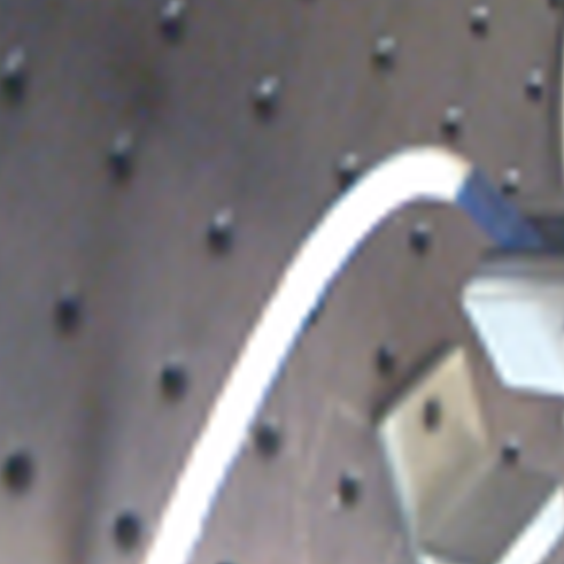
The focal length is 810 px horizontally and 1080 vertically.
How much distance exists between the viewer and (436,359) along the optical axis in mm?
201

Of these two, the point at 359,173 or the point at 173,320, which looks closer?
the point at 173,320

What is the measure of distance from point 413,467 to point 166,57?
93 mm

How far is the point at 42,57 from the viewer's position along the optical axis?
0.151 meters

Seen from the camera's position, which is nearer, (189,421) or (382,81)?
(189,421)

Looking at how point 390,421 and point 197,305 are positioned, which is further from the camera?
point 390,421

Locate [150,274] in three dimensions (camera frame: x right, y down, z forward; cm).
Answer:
(-2.7, -0.1, 16.3)

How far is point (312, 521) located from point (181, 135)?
0.235 ft

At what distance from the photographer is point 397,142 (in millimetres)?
196

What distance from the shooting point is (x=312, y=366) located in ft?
0.600

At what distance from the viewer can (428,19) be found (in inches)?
7.92

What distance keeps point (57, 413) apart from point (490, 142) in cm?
12.6

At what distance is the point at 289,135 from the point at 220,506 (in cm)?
6.3

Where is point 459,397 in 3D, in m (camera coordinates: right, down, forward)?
(0.045, 0.022, 0.201)

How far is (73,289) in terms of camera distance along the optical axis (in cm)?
15.4

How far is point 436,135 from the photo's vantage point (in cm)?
20.2

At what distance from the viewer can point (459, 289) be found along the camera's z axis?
0.206 meters

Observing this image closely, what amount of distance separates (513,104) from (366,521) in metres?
0.095

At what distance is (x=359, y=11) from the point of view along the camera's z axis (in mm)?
190

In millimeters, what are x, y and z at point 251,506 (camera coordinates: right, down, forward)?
(-7, 37, 174)

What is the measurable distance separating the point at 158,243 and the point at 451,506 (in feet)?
0.299
